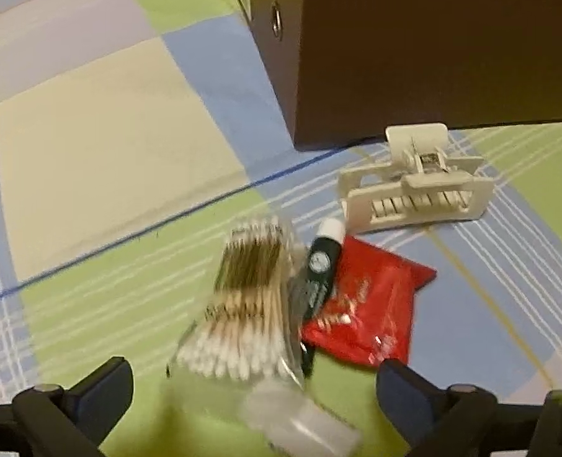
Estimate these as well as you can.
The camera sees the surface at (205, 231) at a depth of 24.8 cm.
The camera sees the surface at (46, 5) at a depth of 38.7 cm.
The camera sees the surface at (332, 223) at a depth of 24.0 cm.
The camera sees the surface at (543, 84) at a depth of 27.4 cm.
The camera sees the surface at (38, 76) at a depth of 32.2 cm.
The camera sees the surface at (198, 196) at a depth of 26.0 cm.
